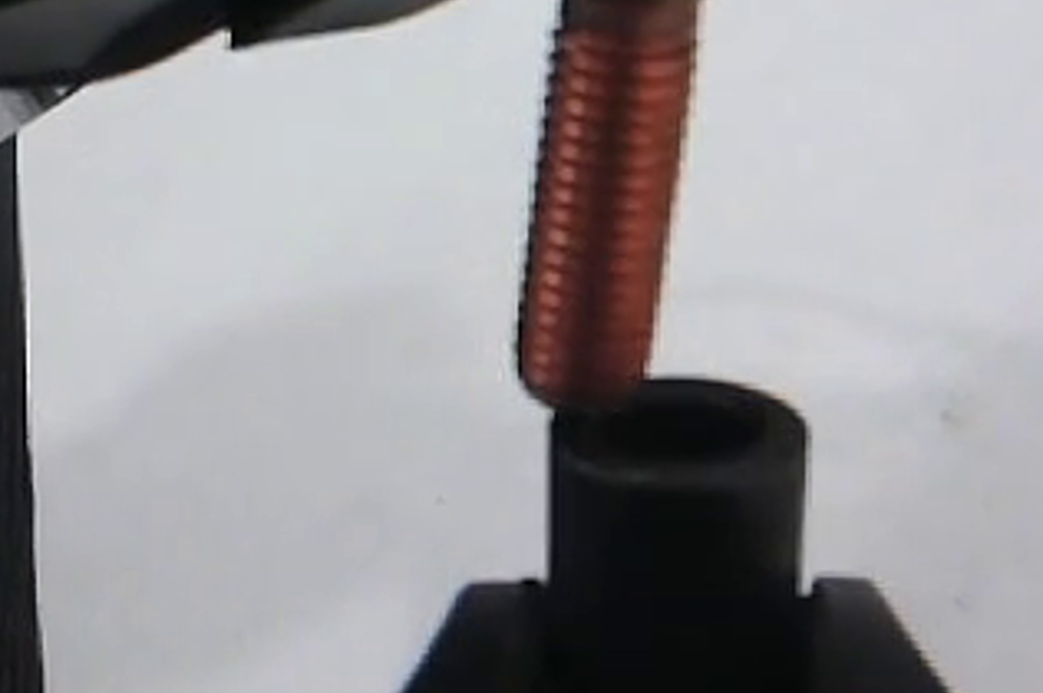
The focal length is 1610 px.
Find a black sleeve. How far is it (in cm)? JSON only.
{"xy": [674, 631], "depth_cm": 10.2}
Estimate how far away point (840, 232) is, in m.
0.355
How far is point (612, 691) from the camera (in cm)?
10.4
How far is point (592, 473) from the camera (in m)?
0.101
